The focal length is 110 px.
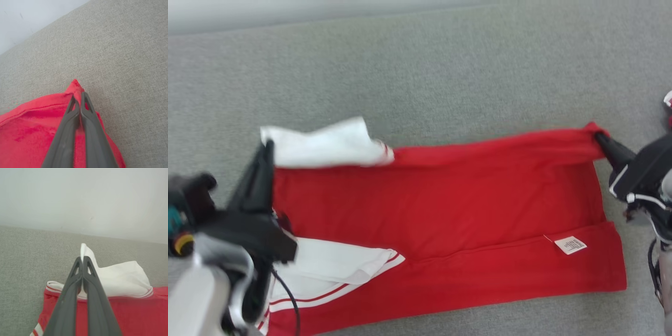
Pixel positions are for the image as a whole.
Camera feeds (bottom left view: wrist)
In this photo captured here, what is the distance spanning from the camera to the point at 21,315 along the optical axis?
5.49 inches

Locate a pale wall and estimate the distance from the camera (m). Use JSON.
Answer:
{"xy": [81, 198], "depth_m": 0.430}

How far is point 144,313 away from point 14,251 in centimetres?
27.2

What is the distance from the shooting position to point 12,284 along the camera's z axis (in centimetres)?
16.6

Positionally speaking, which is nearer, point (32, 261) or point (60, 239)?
point (32, 261)

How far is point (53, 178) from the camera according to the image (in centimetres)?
36.6

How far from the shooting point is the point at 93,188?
0.421 meters

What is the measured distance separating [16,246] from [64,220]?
10.76 inches

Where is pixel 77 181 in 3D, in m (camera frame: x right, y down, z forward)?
(-0.023, -0.241, 0.390)

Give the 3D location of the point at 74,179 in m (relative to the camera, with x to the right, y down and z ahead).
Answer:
(-0.032, -0.242, 0.385)

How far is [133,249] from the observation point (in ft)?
1.294

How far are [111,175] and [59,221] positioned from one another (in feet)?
0.828

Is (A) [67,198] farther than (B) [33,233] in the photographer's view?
Yes

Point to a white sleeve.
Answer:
(118, 278)

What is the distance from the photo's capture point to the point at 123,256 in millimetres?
335

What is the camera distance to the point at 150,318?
0.197m

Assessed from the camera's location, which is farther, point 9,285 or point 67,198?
point 67,198

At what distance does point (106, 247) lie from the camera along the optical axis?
1.125 feet

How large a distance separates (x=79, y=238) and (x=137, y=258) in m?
0.186
